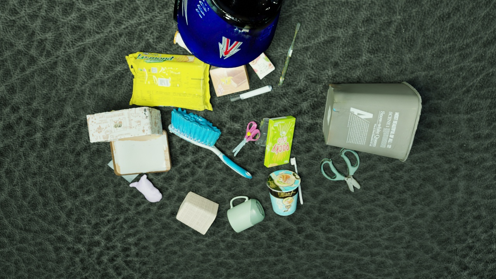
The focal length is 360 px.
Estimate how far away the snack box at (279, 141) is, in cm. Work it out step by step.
Opposite edges: (282, 116), (276, 166)
Physical span across the view ≈ 15.4 cm
Span in the image = √((282 - 276)² + (166 - 116)²) = 50 px
Depth = focal length × physical span / span in the image = 360 × 15.4 / 50 = 110.9 cm
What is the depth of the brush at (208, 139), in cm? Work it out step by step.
Opposite edges: (168, 126), (252, 177)
Physical span across the view ≈ 30.5 cm
Span in the image = √((252 - 168)² + (177 - 126)²) = 98 px
Depth = focal length × physical span / span in the image = 360 × 30.5 / 98 = 112.0 cm
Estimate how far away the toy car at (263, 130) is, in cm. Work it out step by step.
Opposite edges: (264, 117), (260, 146)
Physical span across the view ≈ 8.8 cm
Span in the image = √((264 - 260)² + (146 - 117)²) = 29 px
Depth = focal length × physical span / span in the image = 360 × 8.8 / 29 = 109.2 cm
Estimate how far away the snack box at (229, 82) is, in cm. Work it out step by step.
Opposite edges: (211, 80), (249, 80)
Physical span across the view ≈ 10.6 cm
Span in the image = 249 - 211 = 38 px
Depth = focal length × physical span / span in the image = 360 × 10.6 / 38 = 100.4 cm
